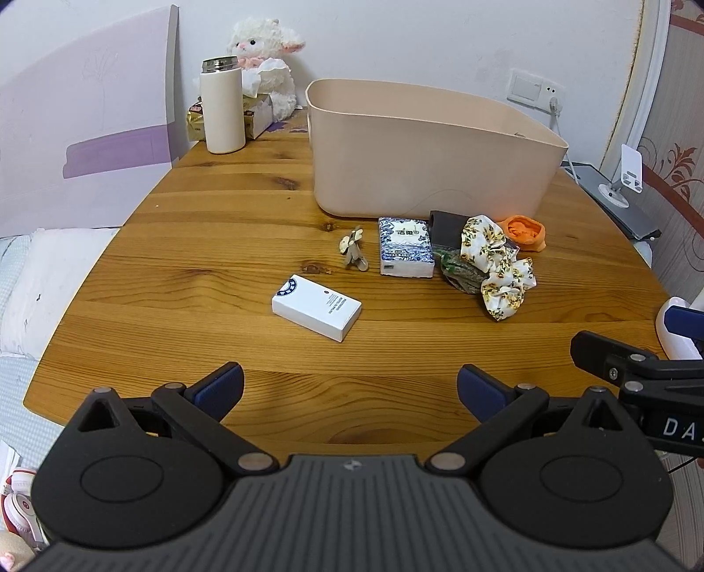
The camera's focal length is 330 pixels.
> 30 cm — is the spot at <152, 73> closer than that to the camera?
Nope.
> Need depth of the spot at <477, 171> from the camera. Reply in plain English.
Estimated at 29.5 cm.
> What's the 3D distance the spot at <519, 531> to the spot at <425, 408>? Reply in plain English.
It's about 16.8 cm.
> How much more remote from the camera is the spot at <467, 205> than the spot at <519, 531>? Reply in plain English.
by 29.2 cm
> Is it the spot at <554, 363> or the spot at <328, 504> that's closer to the camera? Reply in plain English.
Should be the spot at <328, 504>.
> Report the depth value at the spot at <425, 408>. Reply in plain English.
Roughly 19.8 cm from the viewpoint.
